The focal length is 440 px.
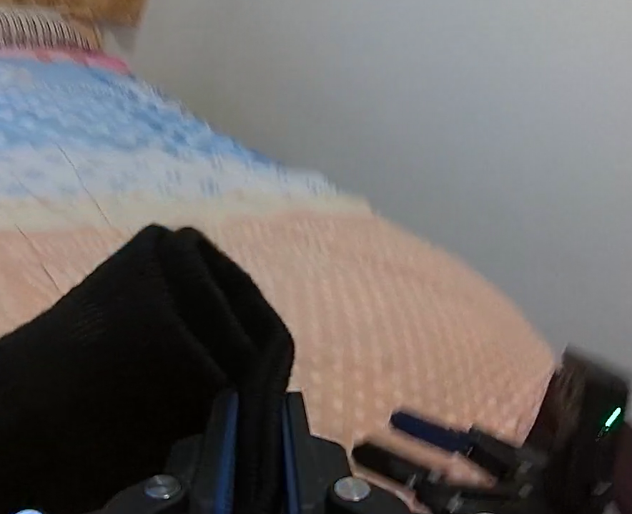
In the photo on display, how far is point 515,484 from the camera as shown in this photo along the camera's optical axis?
0.209 meters

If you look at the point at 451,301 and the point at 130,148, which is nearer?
the point at 451,301

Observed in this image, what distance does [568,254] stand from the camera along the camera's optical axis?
1142 mm

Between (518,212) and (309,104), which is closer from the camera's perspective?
(518,212)

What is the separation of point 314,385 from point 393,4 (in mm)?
1436

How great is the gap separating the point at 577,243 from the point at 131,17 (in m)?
1.924

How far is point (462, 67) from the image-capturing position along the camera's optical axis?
4.105ft

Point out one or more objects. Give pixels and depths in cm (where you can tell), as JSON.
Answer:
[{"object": "pants", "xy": [129, 362]}, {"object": "white wall", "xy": [487, 18], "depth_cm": 117.0}, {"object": "striped pillow", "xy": [15, 26], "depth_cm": 106.1}]

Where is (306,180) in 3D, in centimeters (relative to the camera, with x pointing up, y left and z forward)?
(14.2, 1.6, 80.5)

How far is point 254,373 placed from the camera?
0.120 metres

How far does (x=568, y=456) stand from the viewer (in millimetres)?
186

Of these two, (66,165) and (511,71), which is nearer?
(66,165)

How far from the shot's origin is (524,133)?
3.848ft

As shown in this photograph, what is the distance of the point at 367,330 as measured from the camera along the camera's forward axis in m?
0.424

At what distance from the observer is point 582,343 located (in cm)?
113.7

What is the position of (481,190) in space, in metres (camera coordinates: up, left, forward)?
(0.210, -0.514, 1.278)

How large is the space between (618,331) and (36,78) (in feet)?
5.586

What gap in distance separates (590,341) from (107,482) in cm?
136.7
